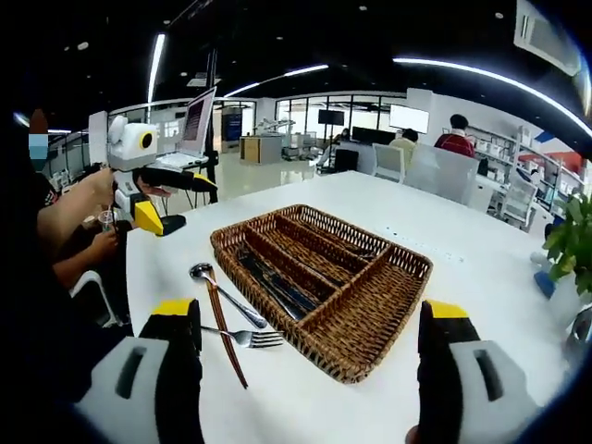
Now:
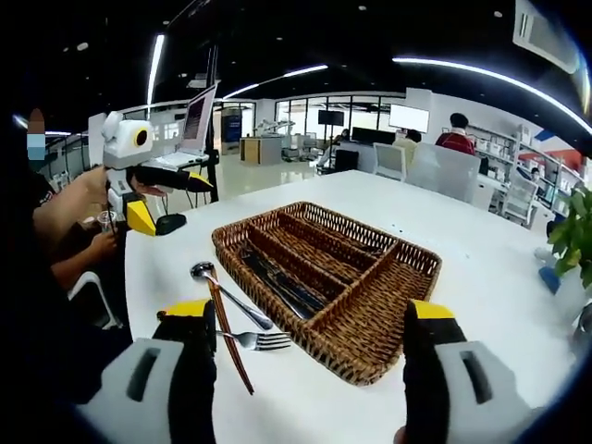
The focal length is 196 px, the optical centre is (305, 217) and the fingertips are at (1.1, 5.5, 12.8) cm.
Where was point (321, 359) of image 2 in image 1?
[311, 357]
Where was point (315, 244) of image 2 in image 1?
[310, 246]
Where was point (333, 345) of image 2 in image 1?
[321, 344]
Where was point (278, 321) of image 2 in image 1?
[272, 320]
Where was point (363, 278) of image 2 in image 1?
[354, 281]
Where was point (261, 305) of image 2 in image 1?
[256, 305]
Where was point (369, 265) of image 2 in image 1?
[360, 268]
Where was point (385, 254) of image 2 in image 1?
[377, 258]
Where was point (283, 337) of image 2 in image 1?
[275, 336]
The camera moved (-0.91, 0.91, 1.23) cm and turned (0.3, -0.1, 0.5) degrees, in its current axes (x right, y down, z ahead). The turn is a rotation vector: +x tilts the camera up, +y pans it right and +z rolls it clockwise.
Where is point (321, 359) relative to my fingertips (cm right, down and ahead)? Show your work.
In image 1: (311, 357)
Lens distortion: too large to triangulate
Depth by eye ≈ 17.4 cm
Right of the camera ≈ 1.7 cm
Down from the camera ≈ 15.7 cm
Offset = (right, down, depth) - fingertips = (1.7, 15.7, 17.4) - (1.1, 5.5, 12.8) = (0.6, 10.2, 4.6) cm
Between the fingers? no
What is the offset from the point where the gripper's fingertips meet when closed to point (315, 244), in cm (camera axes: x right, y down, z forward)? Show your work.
In image 1: (310, 246)
Lens distortion: small
With the camera's turn undone = (310, 246) rotated by (-0.3, 0.1, -0.5) degrees = (311, 247)
Shift in x = 311 - 315 = -4 px, too small to triangulate
Depth by eye ≈ 38.1 cm
Right of the camera = (x - centre x) * depth / focal length = (315 - 305) * 38.1 / 196 = 1.9 cm
Down from the camera = (y - centre y) * depth / focal length = (244 - 217) * 38.1 / 196 = 5.2 cm
Offset = (right, down, depth) - fingertips = (1.9, 5.2, 38.1) - (1.1, 5.5, 12.8) = (0.8, -0.3, 25.3) cm
Between the fingers? no
